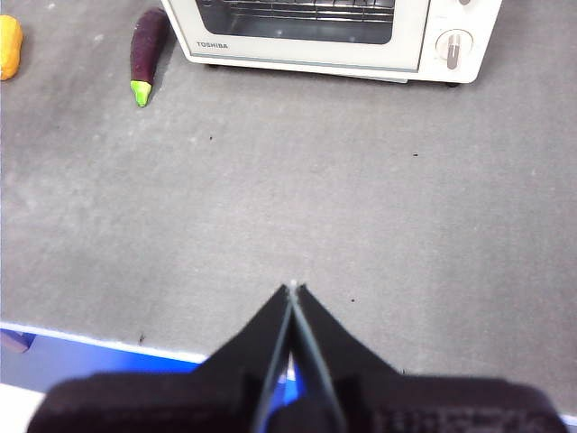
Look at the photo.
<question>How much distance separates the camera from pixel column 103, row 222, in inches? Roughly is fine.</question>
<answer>18</answer>
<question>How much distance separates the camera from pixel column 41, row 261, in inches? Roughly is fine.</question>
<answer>18</answer>
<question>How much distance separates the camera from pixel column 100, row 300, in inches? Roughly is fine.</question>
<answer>16</answer>
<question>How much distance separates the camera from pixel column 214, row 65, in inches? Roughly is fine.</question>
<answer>22</answer>
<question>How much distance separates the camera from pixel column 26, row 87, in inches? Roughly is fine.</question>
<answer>23</answer>
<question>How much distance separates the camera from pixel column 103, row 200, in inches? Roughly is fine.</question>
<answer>19</answer>
